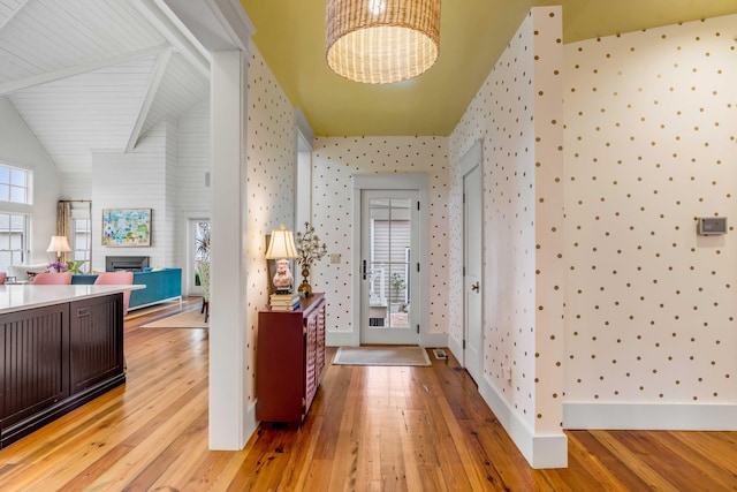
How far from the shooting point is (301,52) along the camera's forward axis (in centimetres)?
287

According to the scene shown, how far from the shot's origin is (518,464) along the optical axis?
2184 millimetres

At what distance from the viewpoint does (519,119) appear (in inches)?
95.8

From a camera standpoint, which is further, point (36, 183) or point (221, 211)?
point (36, 183)

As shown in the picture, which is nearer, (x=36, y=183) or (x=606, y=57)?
(x=606, y=57)

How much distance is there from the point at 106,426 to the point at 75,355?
685 mm

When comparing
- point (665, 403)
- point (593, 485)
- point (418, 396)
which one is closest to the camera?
point (593, 485)

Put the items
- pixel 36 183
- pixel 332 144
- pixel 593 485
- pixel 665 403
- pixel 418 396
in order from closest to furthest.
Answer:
1. pixel 593 485
2. pixel 665 403
3. pixel 418 396
4. pixel 332 144
5. pixel 36 183

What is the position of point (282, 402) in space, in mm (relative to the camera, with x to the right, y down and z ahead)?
(-575, 1049, 2592)

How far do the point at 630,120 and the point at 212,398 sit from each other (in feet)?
10.6

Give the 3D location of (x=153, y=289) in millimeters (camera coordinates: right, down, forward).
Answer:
(-4154, 846, 7484)

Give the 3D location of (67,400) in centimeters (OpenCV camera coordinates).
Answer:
(-224, 115, 288)

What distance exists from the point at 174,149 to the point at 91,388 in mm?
7576

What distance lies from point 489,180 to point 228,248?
2059mm

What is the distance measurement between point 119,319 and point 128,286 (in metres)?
0.31

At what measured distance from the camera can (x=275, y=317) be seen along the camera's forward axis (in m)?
2.61

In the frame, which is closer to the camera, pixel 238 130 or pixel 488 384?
pixel 238 130

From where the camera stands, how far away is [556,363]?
2.17m

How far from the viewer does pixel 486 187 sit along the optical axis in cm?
322

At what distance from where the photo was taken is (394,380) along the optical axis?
3.58m

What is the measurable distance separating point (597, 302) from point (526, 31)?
1776 mm

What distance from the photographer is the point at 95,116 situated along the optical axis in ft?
27.9

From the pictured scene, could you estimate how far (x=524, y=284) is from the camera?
2.37 metres
